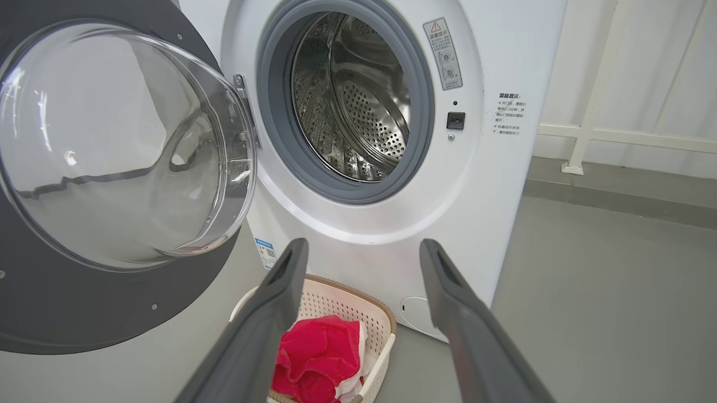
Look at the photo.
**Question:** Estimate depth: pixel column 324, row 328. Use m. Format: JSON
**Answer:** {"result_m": 0.527}

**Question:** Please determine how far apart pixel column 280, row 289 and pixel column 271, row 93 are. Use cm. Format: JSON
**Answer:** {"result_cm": 52.7}

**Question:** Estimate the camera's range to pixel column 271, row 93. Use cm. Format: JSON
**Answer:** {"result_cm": 53.5}

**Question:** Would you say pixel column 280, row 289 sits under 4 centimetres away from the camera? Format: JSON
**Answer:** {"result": false}

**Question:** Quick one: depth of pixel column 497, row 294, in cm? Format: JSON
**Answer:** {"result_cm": 68.8}

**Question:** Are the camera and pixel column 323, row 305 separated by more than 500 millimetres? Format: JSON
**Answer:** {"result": true}

